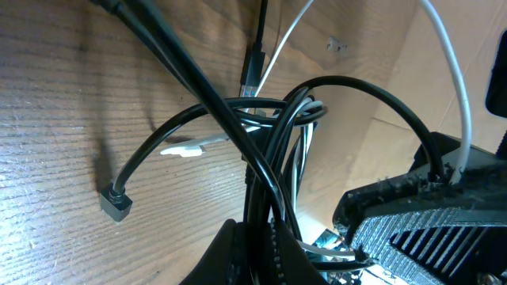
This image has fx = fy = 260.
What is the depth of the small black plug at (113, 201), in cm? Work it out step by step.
Real size ≈ 2.0 cm
Endpoints: (102, 191), (127, 214)
Size in the image = √((127 − 102)² + (214 − 191)²) = 34 px
Distance = focal length × real size ÷ size in the image = 260 × 2.0 ÷ 34 = 15.3 cm
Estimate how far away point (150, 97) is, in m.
0.14
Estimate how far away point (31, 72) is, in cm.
9.8
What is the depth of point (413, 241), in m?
0.09
